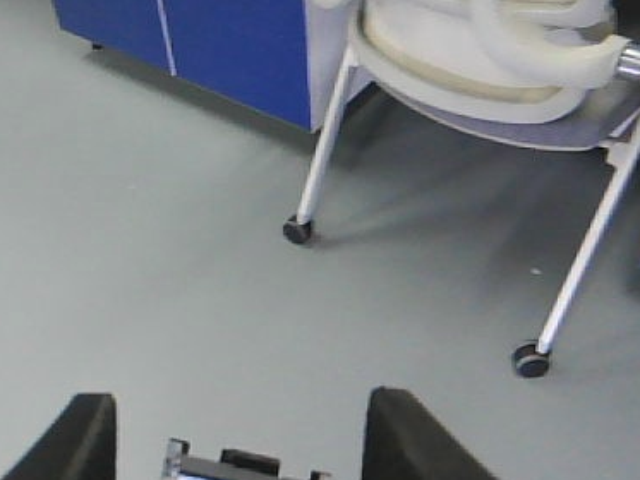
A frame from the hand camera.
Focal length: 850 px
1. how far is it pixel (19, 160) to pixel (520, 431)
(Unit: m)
1.17 m.
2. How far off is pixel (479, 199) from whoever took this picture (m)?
1.66 m.
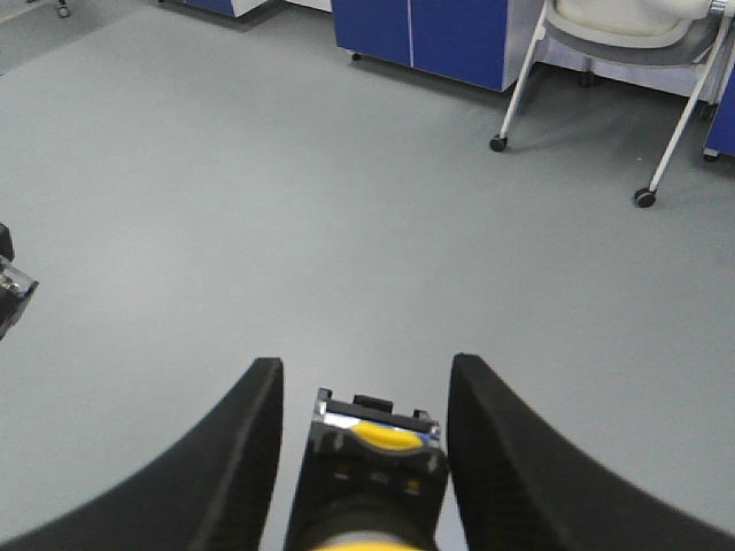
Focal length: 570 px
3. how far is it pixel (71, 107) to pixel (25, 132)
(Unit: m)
0.21 m.
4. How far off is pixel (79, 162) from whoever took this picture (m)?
2.09 m.
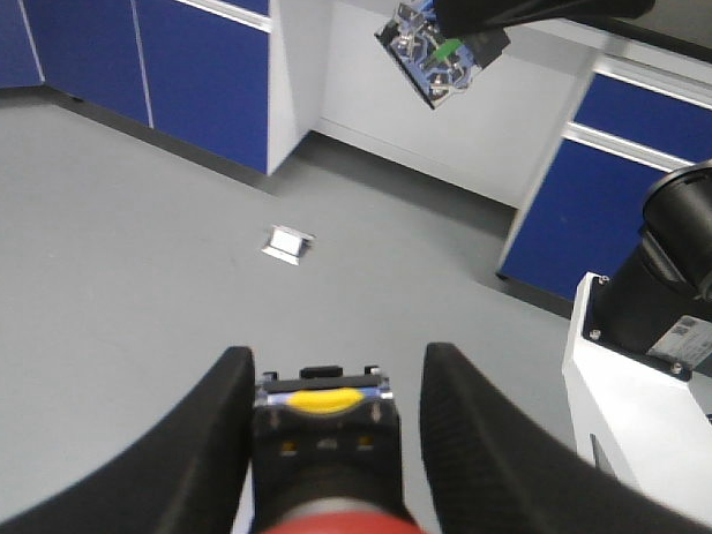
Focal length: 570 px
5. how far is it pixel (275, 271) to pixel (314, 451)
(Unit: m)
1.53 m.
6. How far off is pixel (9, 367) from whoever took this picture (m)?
1.27 m.
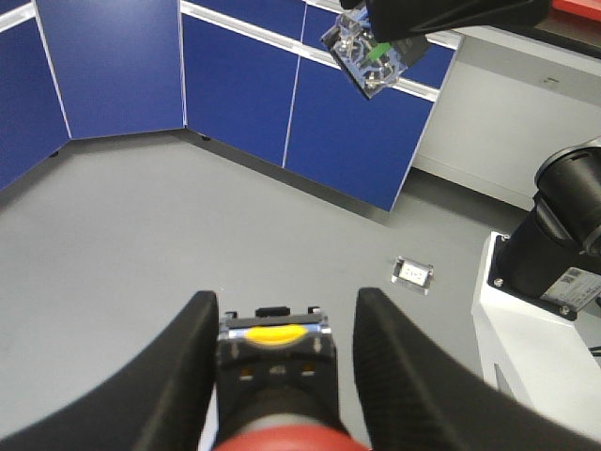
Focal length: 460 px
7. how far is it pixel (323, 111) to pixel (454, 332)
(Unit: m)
0.74 m.
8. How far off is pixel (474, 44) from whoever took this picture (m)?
1.45 m.
